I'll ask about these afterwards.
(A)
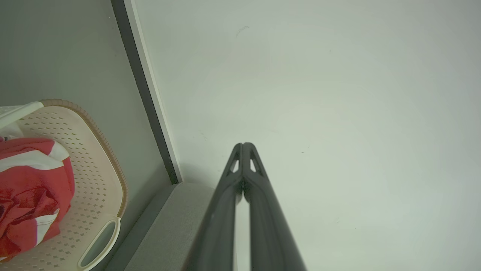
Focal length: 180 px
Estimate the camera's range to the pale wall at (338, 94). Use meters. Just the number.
0.535
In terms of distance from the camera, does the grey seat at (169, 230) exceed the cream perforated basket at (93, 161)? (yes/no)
yes
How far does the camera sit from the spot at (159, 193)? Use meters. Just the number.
0.687
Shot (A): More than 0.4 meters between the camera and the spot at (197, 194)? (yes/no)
yes
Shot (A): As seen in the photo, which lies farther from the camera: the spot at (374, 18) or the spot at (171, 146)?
spot at (171, 146)
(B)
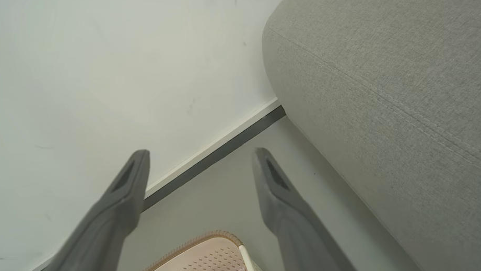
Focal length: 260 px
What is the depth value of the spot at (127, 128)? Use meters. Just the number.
0.631
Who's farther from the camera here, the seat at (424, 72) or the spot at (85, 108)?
spot at (85, 108)
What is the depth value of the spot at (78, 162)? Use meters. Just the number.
0.637
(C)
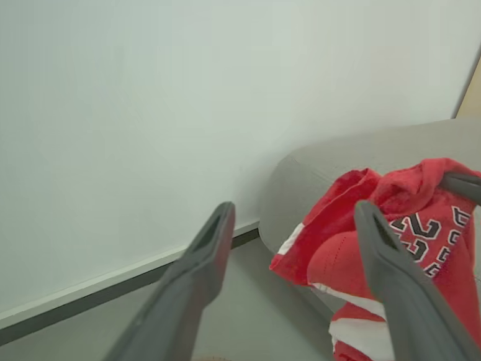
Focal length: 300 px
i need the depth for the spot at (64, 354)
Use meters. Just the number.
0.548
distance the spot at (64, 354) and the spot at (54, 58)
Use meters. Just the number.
0.482
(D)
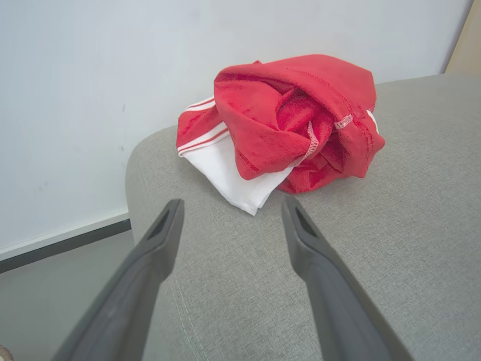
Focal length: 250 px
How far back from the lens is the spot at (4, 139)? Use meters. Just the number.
0.477
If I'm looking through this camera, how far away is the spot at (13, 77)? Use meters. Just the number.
0.441
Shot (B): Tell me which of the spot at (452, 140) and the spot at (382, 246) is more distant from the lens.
spot at (382, 246)
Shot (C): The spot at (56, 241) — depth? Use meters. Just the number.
0.564
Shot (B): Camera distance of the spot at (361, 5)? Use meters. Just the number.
0.318
